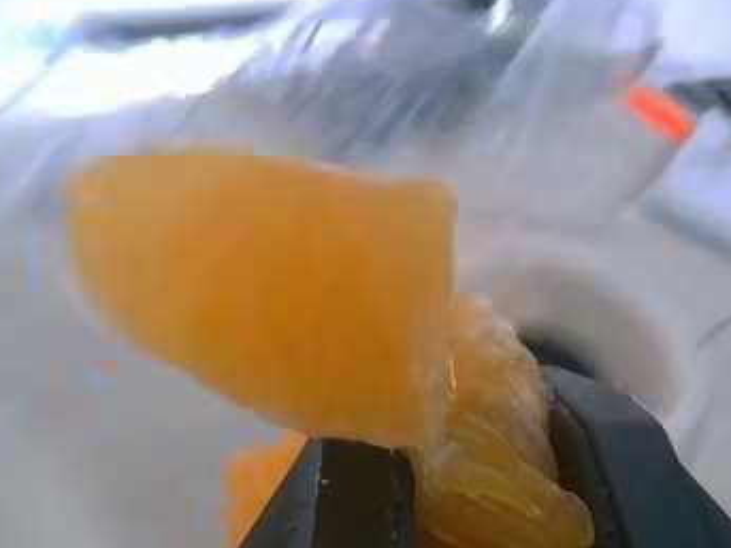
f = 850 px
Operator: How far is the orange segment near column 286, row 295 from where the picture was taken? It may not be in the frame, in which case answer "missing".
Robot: Estimated at 7.0 cm.
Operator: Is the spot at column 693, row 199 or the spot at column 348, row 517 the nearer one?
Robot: That's the spot at column 348, row 517.
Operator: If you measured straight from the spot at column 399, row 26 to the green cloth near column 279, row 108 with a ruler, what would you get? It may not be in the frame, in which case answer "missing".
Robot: missing
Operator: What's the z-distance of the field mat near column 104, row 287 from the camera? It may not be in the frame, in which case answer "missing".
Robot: missing
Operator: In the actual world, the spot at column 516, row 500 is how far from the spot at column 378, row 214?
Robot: It comes to 2.7 cm.
